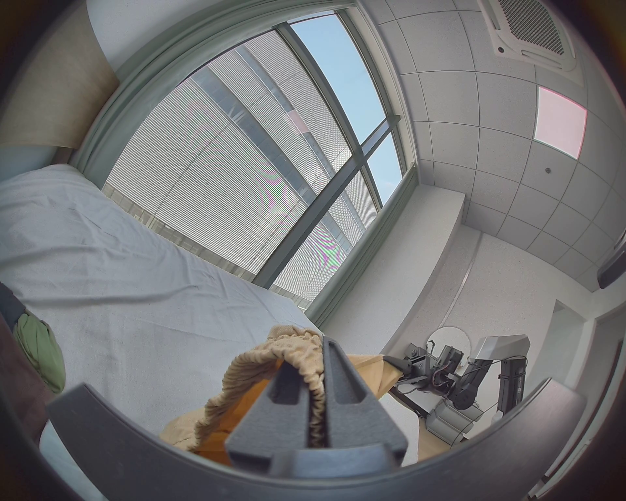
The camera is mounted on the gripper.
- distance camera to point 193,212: 3.1 ft
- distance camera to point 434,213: 6.9 ft
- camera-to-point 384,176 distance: 7.0 ft
